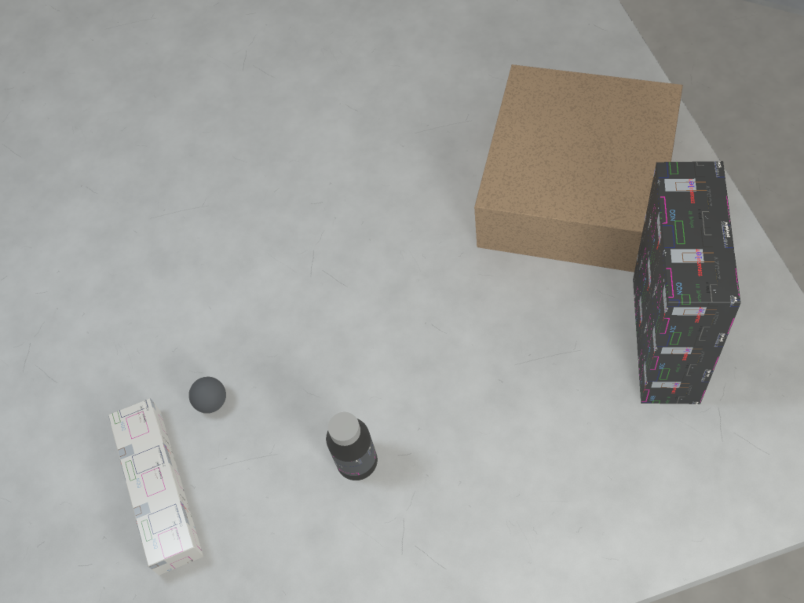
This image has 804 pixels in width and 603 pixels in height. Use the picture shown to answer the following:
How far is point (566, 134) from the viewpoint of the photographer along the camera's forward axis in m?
1.12

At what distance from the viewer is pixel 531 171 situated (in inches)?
43.27

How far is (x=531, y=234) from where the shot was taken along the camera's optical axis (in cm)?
110.3

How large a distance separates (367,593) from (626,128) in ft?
1.90

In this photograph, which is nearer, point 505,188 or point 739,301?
point 739,301

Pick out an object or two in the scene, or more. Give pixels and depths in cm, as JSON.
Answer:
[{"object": "box", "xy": [684, 282], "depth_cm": 86.1}]

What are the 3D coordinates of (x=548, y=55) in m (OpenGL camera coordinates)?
(0.190, 0.320, -1.290)

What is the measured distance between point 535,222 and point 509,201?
36 mm

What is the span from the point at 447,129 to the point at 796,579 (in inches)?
43.46

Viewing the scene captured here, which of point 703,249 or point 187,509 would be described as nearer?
point 703,249

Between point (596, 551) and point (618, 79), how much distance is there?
21.11 inches

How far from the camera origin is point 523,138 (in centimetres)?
112.3

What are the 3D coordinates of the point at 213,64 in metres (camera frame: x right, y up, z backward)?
(-0.255, 0.319, -1.341)

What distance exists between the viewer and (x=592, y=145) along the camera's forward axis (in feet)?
3.63

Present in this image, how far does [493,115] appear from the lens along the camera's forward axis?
1.25 metres

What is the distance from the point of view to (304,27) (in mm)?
1358

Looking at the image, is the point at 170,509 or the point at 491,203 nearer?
the point at 170,509

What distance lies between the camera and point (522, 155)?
111.1 centimetres
